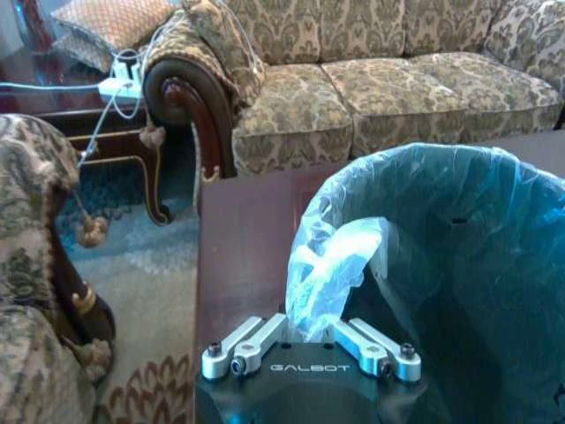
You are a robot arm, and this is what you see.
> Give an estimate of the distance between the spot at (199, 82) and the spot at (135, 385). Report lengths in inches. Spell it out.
Thirty-four inches.
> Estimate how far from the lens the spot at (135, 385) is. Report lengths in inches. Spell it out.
Thirty-nine inches.
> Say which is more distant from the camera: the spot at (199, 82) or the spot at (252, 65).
The spot at (252, 65).
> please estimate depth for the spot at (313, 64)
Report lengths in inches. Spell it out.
Sixty-three inches.
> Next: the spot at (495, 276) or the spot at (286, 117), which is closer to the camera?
The spot at (495, 276).
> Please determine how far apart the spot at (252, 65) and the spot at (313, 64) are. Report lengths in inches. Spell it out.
Seventeen inches.
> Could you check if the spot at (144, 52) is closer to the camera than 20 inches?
No.
